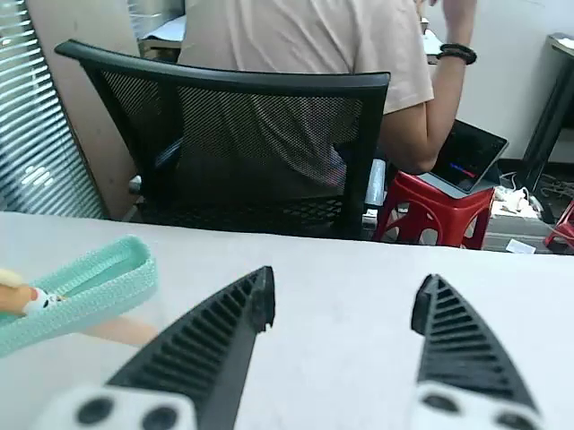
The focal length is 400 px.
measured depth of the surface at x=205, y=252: 482 mm
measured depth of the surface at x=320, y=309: 419 mm
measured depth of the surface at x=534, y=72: 1852 mm
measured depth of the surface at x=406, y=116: 629 mm
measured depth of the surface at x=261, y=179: 669 mm
